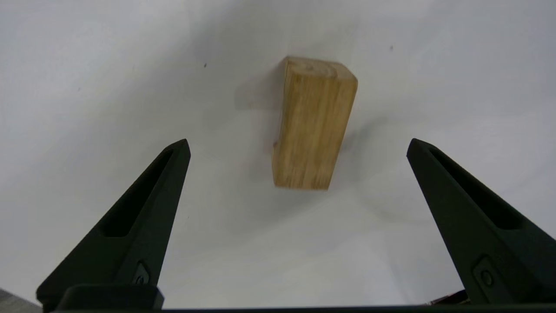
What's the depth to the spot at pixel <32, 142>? That's 16 cm.
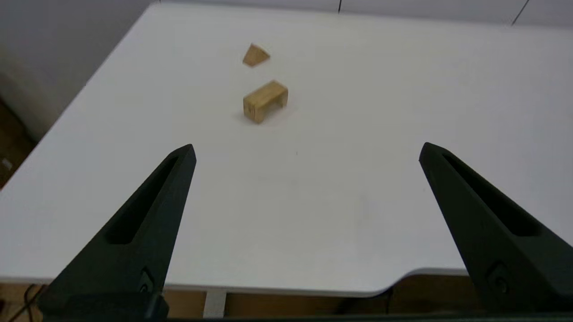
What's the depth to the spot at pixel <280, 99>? That's 41 cm.
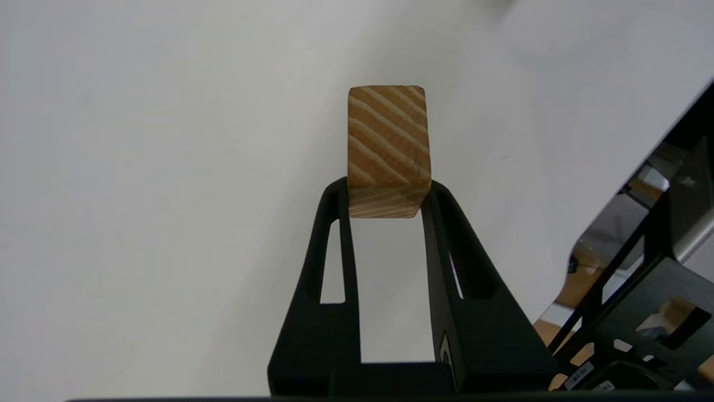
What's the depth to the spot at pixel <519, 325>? That's 7 cm.
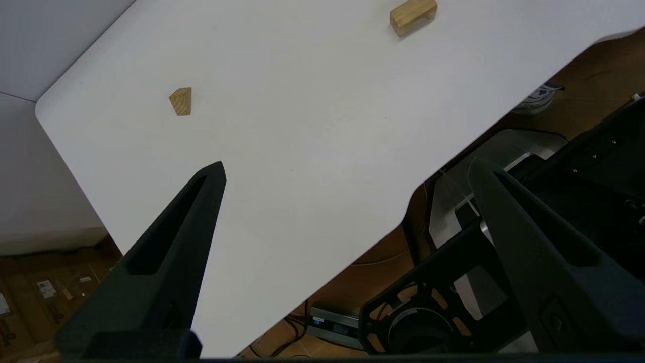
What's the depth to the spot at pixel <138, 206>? That's 55 cm.
